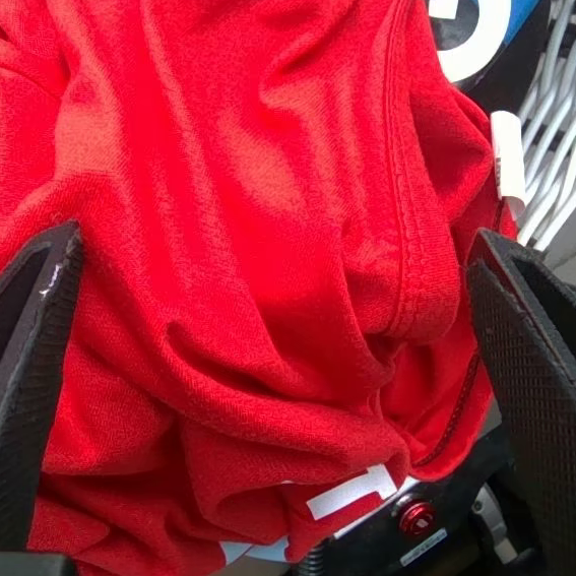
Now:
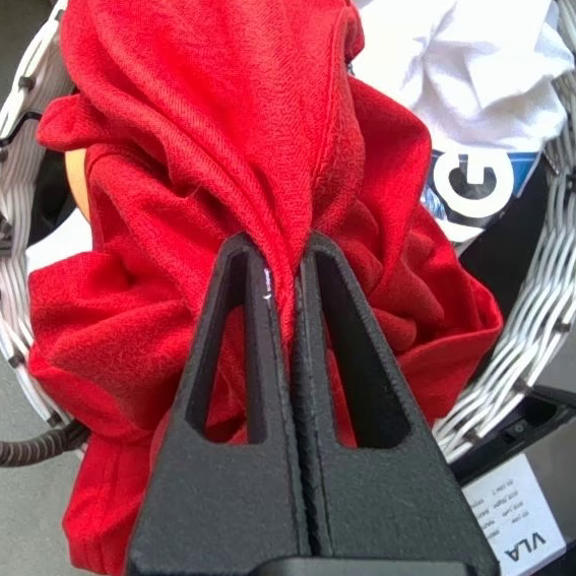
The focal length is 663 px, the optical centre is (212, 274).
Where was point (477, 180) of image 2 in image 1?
[447, 12]
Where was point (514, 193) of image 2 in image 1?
[505, 39]
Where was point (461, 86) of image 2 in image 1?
out of view
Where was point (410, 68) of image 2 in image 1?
out of view
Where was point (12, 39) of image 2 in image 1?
out of view
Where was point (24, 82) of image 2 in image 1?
out of view
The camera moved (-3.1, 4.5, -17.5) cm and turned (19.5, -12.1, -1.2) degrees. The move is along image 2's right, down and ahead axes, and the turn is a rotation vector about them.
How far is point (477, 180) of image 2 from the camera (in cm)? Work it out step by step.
Same point in image 1: (447, 12)
Lens distortion: small
With the camera's turn undone = (447, 12) rotated by (-19.5, 12.1, 1.2) degrees = (599, 244)
Shift in x = 599 - 477 = 122 px
Pixels from centre = 599 - 212 = 387 px
Depth = (focal length · move right - pixels from centre · move ahead) / shift = (663 · (-3.1) - 387 · (-17.5)) / 122 = (-2055.3 - (-6772.5)) / 122 = 4717.2 / 122 = 38.7 cm
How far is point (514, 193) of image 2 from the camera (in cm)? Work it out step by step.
Same point in image 1: (505, 39)
Lens distortion: small
With the camera's turn undone = (505, 39) rotated by (-19.5, 12.1, 1.2) degrees = (671, 269)
Shift in x = 671 - 514 = 157 px
Pixels from centre = 671 - 212 = 459 px
Depth = (focal length · move right - pixels from centre · move ahead) / shift = (663 · (-3.1) - 459 · (-17.5)) / 157 = (-2055.3 - (-8032.5)) / 157 = 5977.2 / 157 = 38.1 cm
